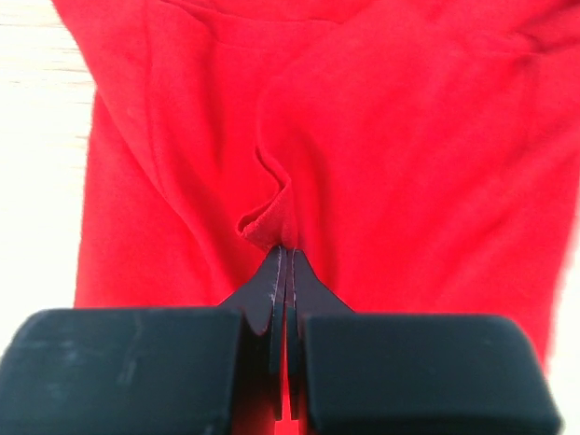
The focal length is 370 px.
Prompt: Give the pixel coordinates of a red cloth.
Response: column 274, row 220

